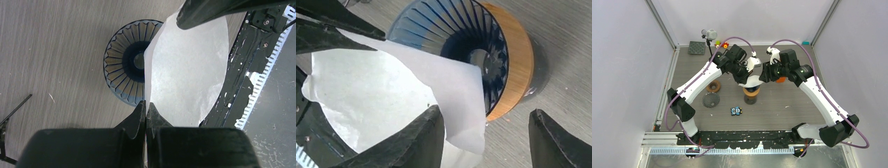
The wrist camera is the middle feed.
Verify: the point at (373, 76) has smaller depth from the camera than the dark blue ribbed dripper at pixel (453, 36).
Yes
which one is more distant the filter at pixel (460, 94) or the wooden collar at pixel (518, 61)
The wooden collar
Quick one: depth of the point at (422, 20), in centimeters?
23.3 cm
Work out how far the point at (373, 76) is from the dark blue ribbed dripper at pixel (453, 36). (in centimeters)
9.0 cm
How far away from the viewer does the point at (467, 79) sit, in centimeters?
18.1 cm
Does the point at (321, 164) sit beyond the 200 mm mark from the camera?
Yes
